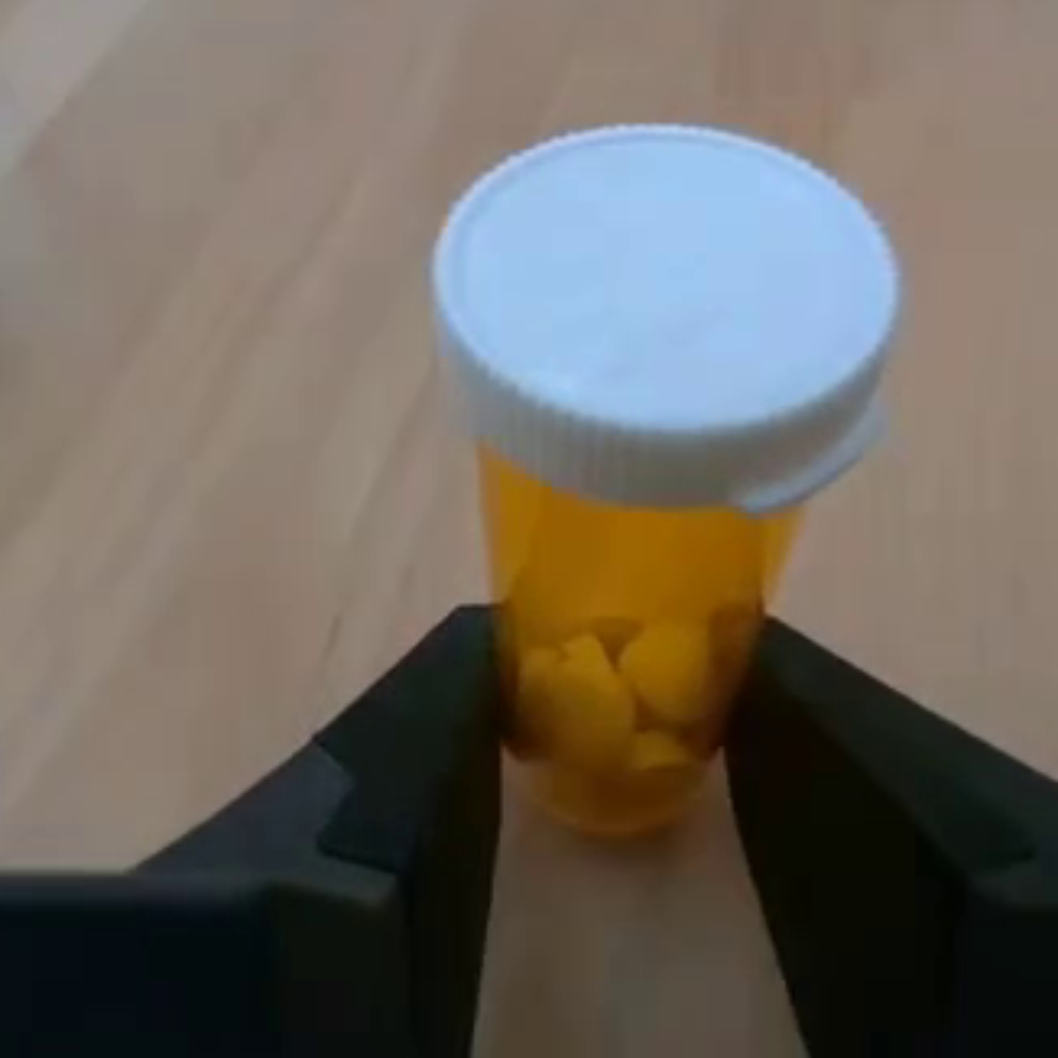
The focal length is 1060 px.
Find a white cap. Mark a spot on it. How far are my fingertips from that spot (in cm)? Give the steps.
Where the fingertips would meet: at (606, 671), depth ≈ 11.0 cm
White cap: at (663, 261), depth ≈ 5.7 cm
Forward = object depth − fingertip depth = 5.7 − 11.0 = -5.3 cm
Right of the fingertips ≈ -0.2 cm
Down from the fingertips ≈ -3.1 cm
Total distance = √(forward² + right² + down²) = √((-5.3)² + (-0.2)² + (-3.1)²) = 6.1 cm
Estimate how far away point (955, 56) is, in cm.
17.2
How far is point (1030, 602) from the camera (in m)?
0.12
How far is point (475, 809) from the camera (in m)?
0.09
